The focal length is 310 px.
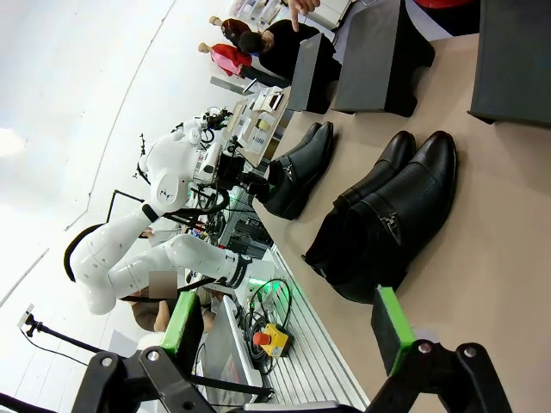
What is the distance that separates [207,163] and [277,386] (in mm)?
648

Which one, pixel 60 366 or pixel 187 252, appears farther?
pixel 60 366

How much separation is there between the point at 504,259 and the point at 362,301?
0.676 feet

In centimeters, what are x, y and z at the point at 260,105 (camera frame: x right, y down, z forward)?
(-12.5, -84.8, 237.4)

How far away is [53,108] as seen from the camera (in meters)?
3.557

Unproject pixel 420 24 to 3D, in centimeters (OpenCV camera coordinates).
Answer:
(119.6, -155.9, 206.2)

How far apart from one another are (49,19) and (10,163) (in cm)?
228.8

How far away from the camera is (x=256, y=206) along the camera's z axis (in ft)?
3.896

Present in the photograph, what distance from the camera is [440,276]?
35.5cm

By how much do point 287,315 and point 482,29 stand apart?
872 mm

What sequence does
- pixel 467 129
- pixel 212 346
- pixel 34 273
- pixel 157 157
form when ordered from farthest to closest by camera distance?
1. pixel 34 273
2. pixel 212 346
3. pixel 157 157
4. pixel 467 129

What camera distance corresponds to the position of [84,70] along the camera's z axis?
360.7cm

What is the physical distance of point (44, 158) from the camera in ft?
12.010

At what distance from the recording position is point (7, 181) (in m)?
3.469

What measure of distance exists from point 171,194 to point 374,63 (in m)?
0.546

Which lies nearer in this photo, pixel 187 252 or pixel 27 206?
pixel 187 252

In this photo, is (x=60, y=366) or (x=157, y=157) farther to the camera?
(x=60, y=366)

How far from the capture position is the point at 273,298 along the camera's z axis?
41.00 inches

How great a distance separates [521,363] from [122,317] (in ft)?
11.053

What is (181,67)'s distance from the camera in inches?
162.04

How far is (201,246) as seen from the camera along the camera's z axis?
1.017 meters

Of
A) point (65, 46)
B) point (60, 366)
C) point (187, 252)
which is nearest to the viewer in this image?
point (187, 252)

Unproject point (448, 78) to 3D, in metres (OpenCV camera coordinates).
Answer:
(0.298, -0.232, 0.450)
